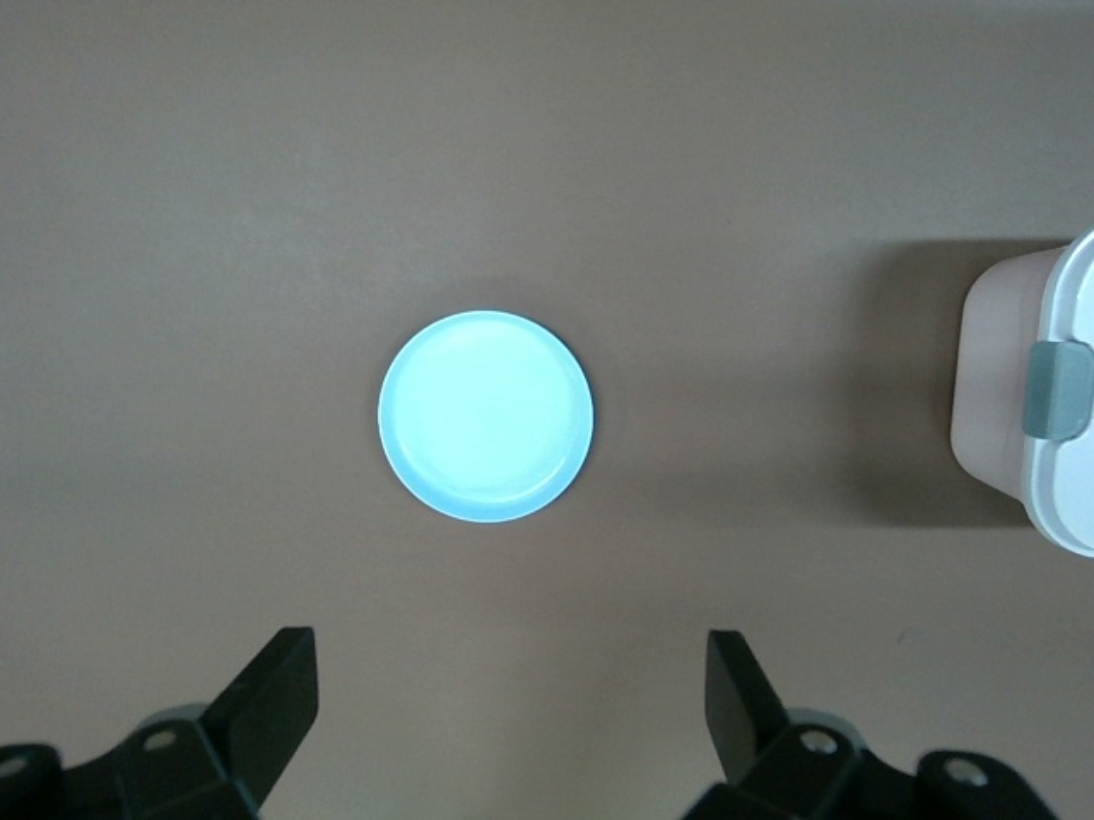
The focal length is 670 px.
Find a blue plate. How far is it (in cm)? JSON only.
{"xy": [488, 415], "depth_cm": 59.1}
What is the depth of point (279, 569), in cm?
61.7
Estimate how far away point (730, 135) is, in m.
0.555
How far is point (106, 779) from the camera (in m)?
0.102
